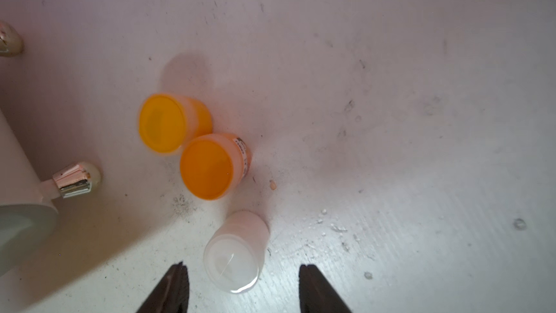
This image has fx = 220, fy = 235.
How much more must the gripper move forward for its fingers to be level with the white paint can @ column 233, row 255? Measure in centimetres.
2.2 cm
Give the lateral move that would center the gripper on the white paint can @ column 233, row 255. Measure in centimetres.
left: 0.8 cm
